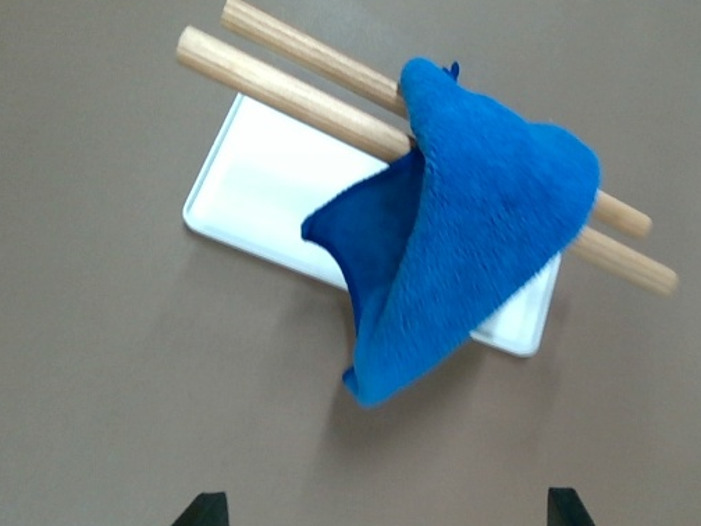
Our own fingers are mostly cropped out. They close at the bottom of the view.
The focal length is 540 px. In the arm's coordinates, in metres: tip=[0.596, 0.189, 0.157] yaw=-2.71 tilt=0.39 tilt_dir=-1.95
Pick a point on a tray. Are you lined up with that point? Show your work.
Tray: pixel (260, 187)
Where the gripper would land: (329, 449)
Error right in the image ≈ -0.044 m
Error up in the image ≈ 0.159 m
Image right, in the arm's axes = (cos(yaw), sin(yaw)) = (cos(-2.71), sin(-2.71)) = (-0.908, -0.418)
Image up, in the arm's axes = (-sin(yaw), cos(yaw)) = (0.418, -0.908)
Move = error right · image right + error up · image up = -0.044 · (-0.908, -0.418) + 0.159 · (0.418, -0.908) = (0.106, -0.126) m
Goal = tip + move = (0.596, 0.189) + (0.106, -0.126) = (0.702, 0.063) m
Length of the move = √(0.106² + (-0.126)²) = 0.165 m
Lined up (within 0.02 m)? 0.165 ≥ 0.02, so no
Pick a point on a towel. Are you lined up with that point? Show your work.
Towel: pixel (476, 221)
Where the gripper would land: (329, 449)
Error right in the image ≈ 0.037 m
Error up in the image ≈ 0.095 m
Image right, in the arm's axes = (cos(yaw), sin(yaw)) = (cos(-2.71), sin(-2.71)) = (-0.908, -0.418)
Image up, in the arm's axes = (-sin(yaw), cos(yaw)) = (0.418, -0.908)
Move = error right · image right + error up · image up = 0.037 · (-0.908, -0.418) + 0.095 · (0.418, -0.908) = (0.006, -0.102) m
Goal = tip + move = (0.596, 0.189) + (0.006, -0.102) = (0.602, 0.087) m
Length of the move = √(0.006² + (-0.102)²) = 0.102 m
Lined up (within 0.02 m)? 0.102 ≥ 0.02, so no
